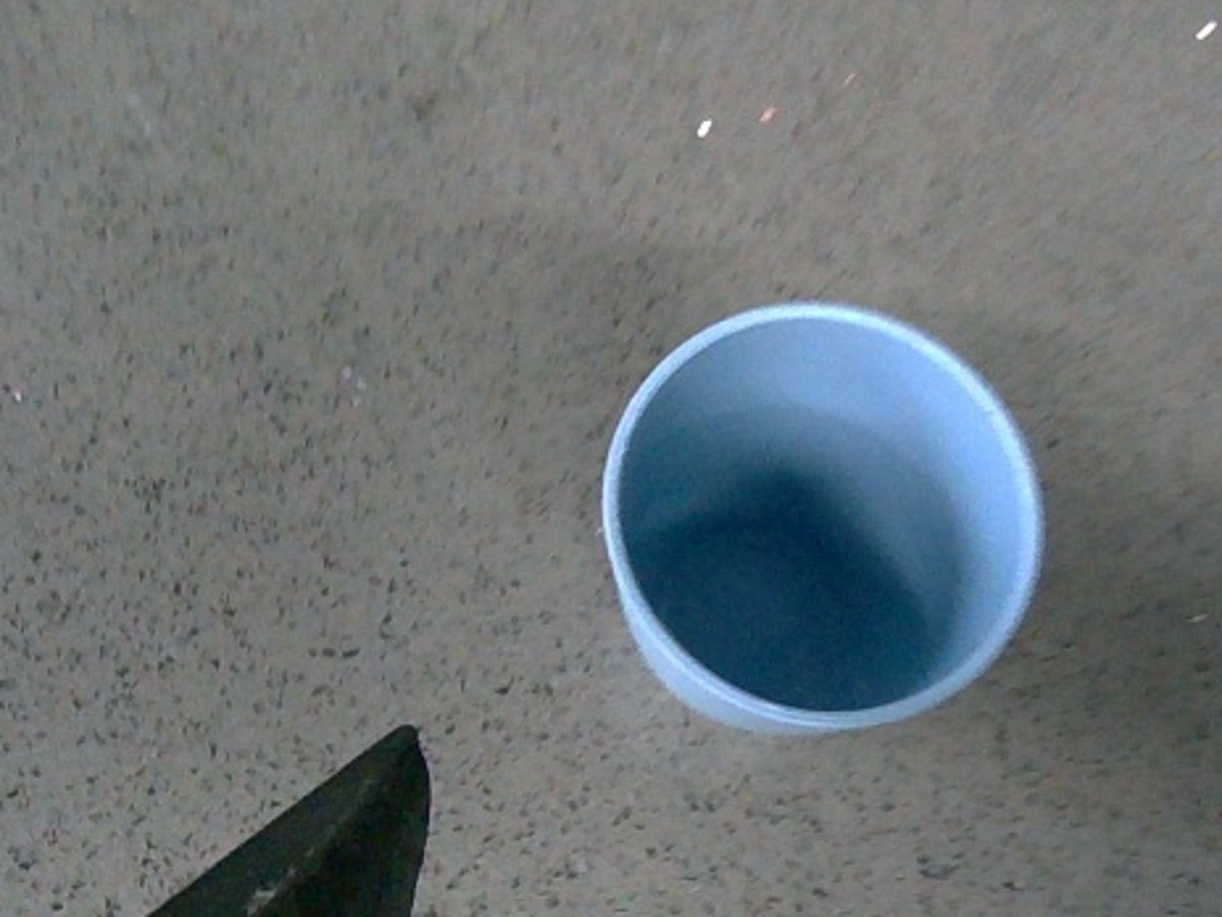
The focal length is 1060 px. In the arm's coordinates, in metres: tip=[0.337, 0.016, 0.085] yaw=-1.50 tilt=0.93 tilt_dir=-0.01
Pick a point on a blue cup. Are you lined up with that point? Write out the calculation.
Blue cup: at (823, 499)
Going straight down, the gripper lands at: (704, 903)
Gap right in the picture ≈ 0.023 m
Gap up in the picture ≈ 0.093 m
Picture right, in the arm's axes = (cos(yaw), sin(yaw)) = (cos(-1.50), sin(-1.50)) = (0.071, -0.997)
Picture up, in the arm's axes = (-sin(yaw), cos(yaw)) = (0.997, 0.071)
Move = gap right · picture right + gap up · picture up = 0.023 · (0.071, -0.997) + 0.093 · (0.997, 0.071) = (0.094, -0.016) m
Target = tip + move = (0.337, 0.016) + (0.094, -0.016) = (0.431, 0.000) m
Distance to move = √(0.094² + (-0.016)²) = 0.095 m
Lined up (within 0.02 m)? 0.095 ≥ 0.02, so no
